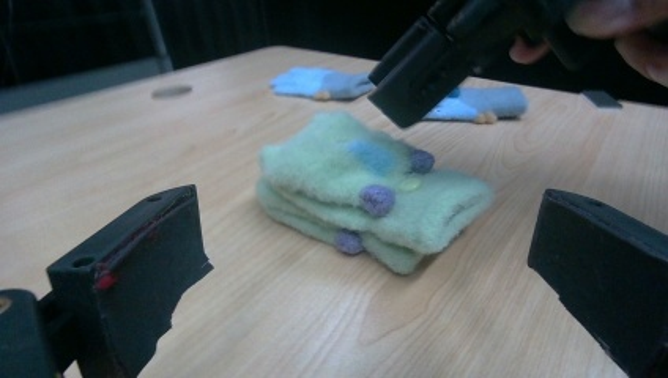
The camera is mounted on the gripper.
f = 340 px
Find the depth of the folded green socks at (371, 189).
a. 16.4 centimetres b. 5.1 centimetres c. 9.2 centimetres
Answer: a.
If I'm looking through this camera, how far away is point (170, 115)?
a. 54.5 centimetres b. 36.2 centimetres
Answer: b.
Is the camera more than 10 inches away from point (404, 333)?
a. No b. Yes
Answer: a.
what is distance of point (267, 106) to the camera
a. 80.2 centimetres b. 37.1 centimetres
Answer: b.
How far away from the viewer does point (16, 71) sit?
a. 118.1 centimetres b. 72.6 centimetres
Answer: a.
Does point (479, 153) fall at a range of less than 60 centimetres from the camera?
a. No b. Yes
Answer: b.
